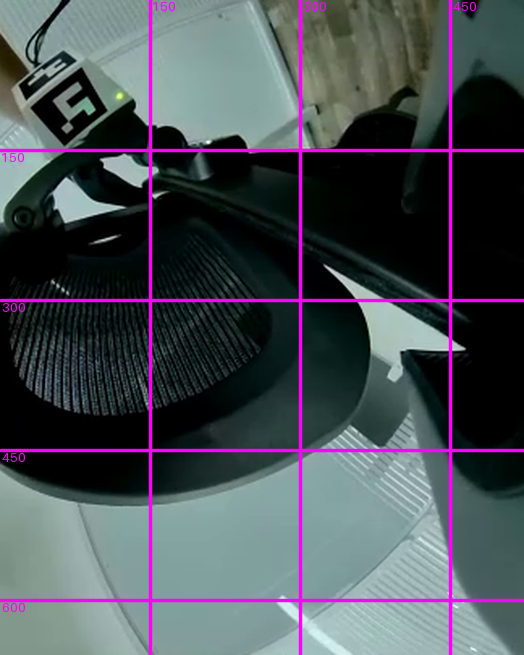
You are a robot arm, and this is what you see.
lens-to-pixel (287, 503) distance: 75.7 centimeters.
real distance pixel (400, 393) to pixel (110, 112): 94.2 centimeters.
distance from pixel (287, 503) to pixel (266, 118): 157.9 centimeters.
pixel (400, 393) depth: 74.2 centimeters.
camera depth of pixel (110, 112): 15.5 centimeters.
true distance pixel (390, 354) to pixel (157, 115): 124.6 centimeters.
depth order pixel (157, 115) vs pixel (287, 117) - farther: Pixel (287, 117).
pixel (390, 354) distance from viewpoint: 81.4 centimeters.
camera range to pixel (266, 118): 89.6 centimeters.
